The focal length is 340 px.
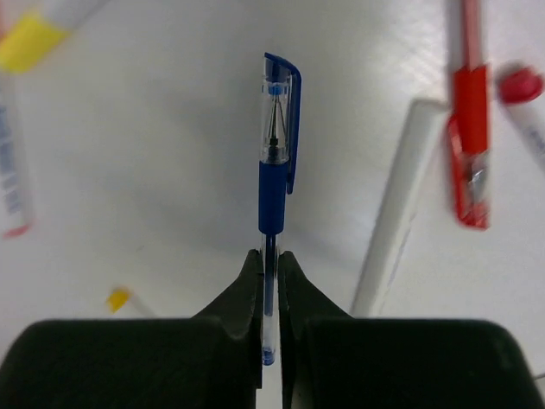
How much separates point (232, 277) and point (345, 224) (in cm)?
6.7

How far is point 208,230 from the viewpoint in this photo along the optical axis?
0.17 metres

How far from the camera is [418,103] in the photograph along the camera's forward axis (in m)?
0.12

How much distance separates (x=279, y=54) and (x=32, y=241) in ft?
0.55

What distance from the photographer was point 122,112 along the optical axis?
0.14 metres

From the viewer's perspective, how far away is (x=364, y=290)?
16.9cm

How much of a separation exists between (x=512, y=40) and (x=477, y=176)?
0.153ft

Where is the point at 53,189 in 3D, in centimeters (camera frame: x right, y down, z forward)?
(-10.7, -0.7, 16.7)

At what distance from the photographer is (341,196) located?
145 millimetres

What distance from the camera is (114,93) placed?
0.14m

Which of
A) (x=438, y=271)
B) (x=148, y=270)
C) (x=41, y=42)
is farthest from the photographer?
(x=148, y=270)

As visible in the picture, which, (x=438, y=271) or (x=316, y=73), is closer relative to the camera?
(x=316, y=73)

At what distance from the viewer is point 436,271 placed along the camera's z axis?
0.517 feet

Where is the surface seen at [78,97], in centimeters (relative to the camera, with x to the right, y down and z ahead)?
(-8.0, -4.4, 14.0)

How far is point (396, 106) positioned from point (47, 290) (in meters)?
0.22

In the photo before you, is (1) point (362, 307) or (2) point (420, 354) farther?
(1) point (362, 307)

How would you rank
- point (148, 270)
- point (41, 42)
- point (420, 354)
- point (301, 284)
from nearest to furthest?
1. point (420, 354)
2. point (301, 284)
3. point (41, 42)
4. point (148, 270)

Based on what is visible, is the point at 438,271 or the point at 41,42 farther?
the point at 438,271

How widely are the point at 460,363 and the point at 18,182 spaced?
198mm

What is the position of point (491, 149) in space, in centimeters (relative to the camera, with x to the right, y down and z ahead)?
(8.2, -2.1, 12.5)

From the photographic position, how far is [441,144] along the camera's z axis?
0.13 meters

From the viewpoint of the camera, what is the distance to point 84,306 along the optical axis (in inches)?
8.34
